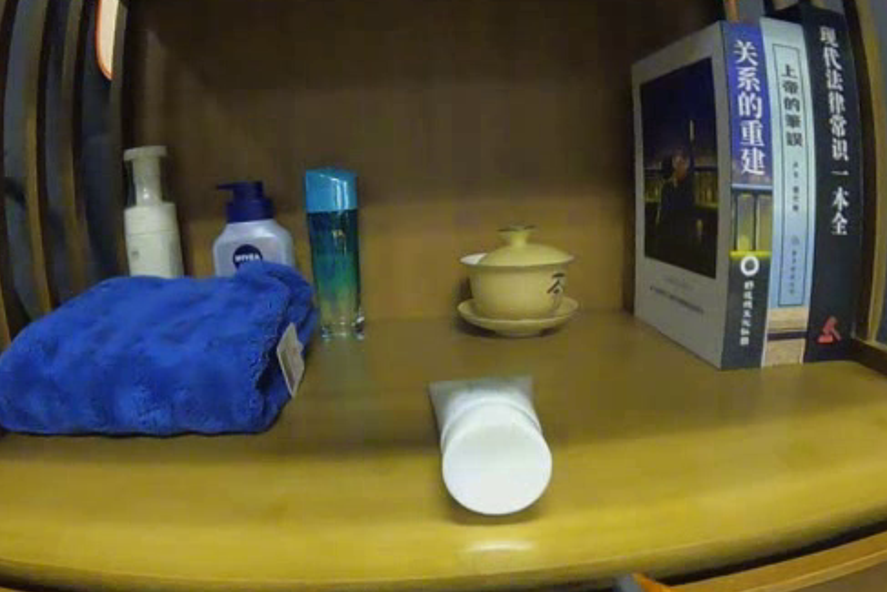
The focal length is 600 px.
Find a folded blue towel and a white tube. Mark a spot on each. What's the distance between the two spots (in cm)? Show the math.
Folded blue towel: at (152, 352), depth ≈ 27.0 cm
White tube: at (492, 447), depth ≈ 20.9 cm
Gap in the image plane ≈ 17.1 cm
Depth gap = 27.0 − 20.9 = 6.1 cm
Total distance = √(gap in the image plane² + depth gap²) = √(17.1² + 6.1²) = 18.2 cm
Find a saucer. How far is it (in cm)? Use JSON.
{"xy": [518, 326], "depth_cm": 42.2}
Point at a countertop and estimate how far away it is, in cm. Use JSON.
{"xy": [161, 510], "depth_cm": 20.9}
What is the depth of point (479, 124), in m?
0.46
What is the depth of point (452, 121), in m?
0.45
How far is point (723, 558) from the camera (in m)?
0.18
